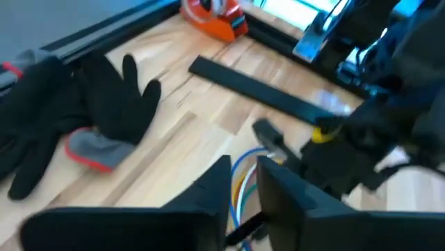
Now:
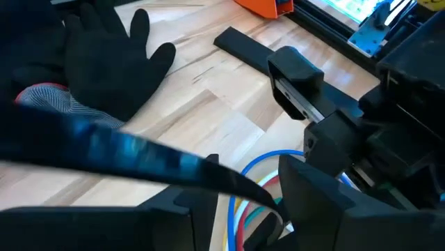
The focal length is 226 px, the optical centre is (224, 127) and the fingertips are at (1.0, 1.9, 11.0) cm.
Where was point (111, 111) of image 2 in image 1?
[127, 140]
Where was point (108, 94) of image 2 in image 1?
[123, 129]
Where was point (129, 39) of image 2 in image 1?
[124, 81]
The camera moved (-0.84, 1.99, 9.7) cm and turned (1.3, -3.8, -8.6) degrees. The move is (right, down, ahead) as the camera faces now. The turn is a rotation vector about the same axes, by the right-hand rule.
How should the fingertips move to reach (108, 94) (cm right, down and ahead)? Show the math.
In image 1: (123, 129)
Lens distortion: small
Without the rotation = (123, 129) rotated by (-1.3, 3.8, 8.6) degrees = (141, 120)
Shift in x = 141 - 108 = 33 px
Pixels from centre = 141 - 224 = -83 px
Depth = (focal length * move right - pixels from centre * move ahead) / shift = (226 * (-0.84) - (-83) * 9.7) / 33 = (-189.84 - (-805.1)) / 33 = 615.26 / 33 = 18.6 cm
Right of the camera = (x - centre x) * depth / focal length = (108 - 224) * 18.6 / 226 = -9.5 cm
Down from the camera = (y - centre y) * depth / focal length = (94 - 127) * 18.6 / 226 = -2.7 cm
Offset = (right, down, depth) - fingertips = (-9.5, -2.7, 18.6) - (1.0, 1.9, 11.0) = (-10.5, -4.6, 7.6) cm
Between the fingers? no
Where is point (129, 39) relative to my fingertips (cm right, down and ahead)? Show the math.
In image 1: (124, 81)
Lens distortion: small
Without the rotation = (124, 81) rotated by (-1.3, 3.8, 8.6) degrees = (149, 75)
Shift in y = 75 - 39 = 36 px
Pixels from centre = 75 - 127 = -52 px
Depth = (focal length * move down - pixels from centre * move ahead) / shift = (226 * 1.99 - (-52) * 9.7) / 36 = (449.74 - (-504.4)) / 36 = 954.14 / 36 = 26.5 cm
Right of the camera ≈ -11.2 cm
Down from the camera ≈ -10.5 cm
Offset = (right, down, depth) - fingertips = (-11.2, -10.5, 26.5) - (1.0, 1.9, 11.0) = (-12.2, -12.4, 15.5) cm
Between the fingers? no
